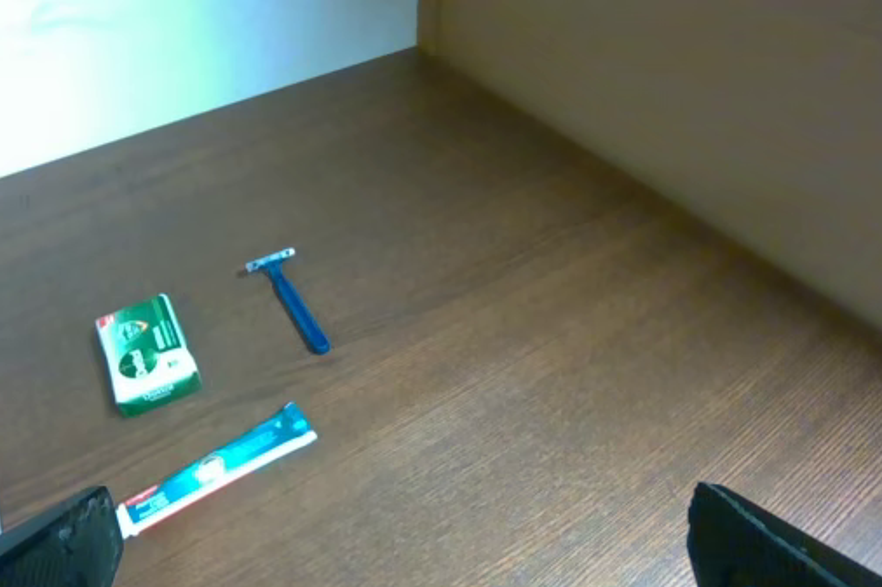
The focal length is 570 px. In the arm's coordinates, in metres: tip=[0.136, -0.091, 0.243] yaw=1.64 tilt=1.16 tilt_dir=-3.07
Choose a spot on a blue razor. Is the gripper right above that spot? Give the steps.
Blue razor: pixel (267, 263)
Spot straight below the gripper: below the picture
Offset right in the picture ≈ -0.114 m
Offset up in the picture ≈ 0.327 m
Picture right, in the arm's axes = (cos(yaw), sin(yaw)) = (cos(1.64), sin(1.64)) = (-0.069, 0.998)
Picture up, in the arm's axes = (-sin(yaw), cos(yaw)) = (-0.998, -0.069)
Move = offset right × picture right + offset up × picture up = -0.114 × (-0.069, 0.998) + 0.327 × (-0.998, -0.069) = (-0.318, -0.136) m
Target = tip + move = (0.136, -0.091) + (-0.318, -0.136) = (-0.182, -0.227) m
Length of the move = √((-0.318)² + (-0.136)²) = 0.346 m
Lined up (within 0.02 m)? 0.346 ≥ 0.02, so no
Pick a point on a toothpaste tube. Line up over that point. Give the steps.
Toothpaste tube: pixel (283, 434)
Spot straight below the gripper: below the picture
Offset right in the picture ≈ -0.077 m
Offset up in the picture ≈ 0.156 m
Picture right, in the arm's axes = (cos(yaw), sin(yaw)) = (cos(1.64), sin(1.64)) = (-0.069, 0.998)
Picture up, in the arm's axes = (-sin(yaw), cos(yaw)) = (-0.998, -0.069)
Move = offset right × picture right + offset up × picture up = -0.077 × (-0.069, 0.998) + 0.156 × (-0.998, -0.069) = (-0.150, -0.088) m
Target = tip + move = (0.136, -0.091) + (-0.150, -0.088) = (-0.014, -0.179) m
Length of the move = √((-0.150)² + (-0.088)²) = 0.174 m
Lined up before moving (within 0.02 m)? 0.174 ≥ 0.02, so no
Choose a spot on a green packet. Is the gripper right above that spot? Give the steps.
Green packet: pixel (152, 366)
Spot straight below the gripper: below the picture
Offset right in the picture ≈ -0.175 m
Offset up in the picture ≈ 0.201 m
Picture right, in the arm's axes = (cos(yaw), sin(yaw)) = (cos(1.64), sin(1.64)) = (-0.069, 0.998)
Picture up, in the arm's axes = (-sin(yaw), cos(yaw)) = (-0.998, -0.069)
Move = offset right × picture right + offset up × picture up = -0.175 × (-0.069, 0.998) + 0.201 × (-0.998, -0.069) = (-0.189, -0.189) m
Target = tip + move = (0.136, -0.091) + (-0.189, -0.189) = (-0.053, -0.280) m
Length of the move = √((-0.189)² + (-0.189)²) = 0.267 m
Lined up (within 0.02 m)? 0.267 ≥ 0.02, so no
